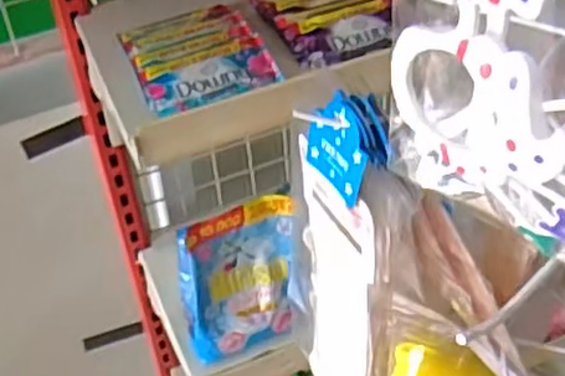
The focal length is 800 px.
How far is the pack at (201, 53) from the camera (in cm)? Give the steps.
Opposite edges: (137, 78), (261, 37)
True size: about 11.9 cm
Apparent size = sqrt((261 - 137)^2 + (78 - 37)^2) = 131 px
Depth = focal length * true size / apparent size = 800 * 11.9 / 131 = 72.7 cm
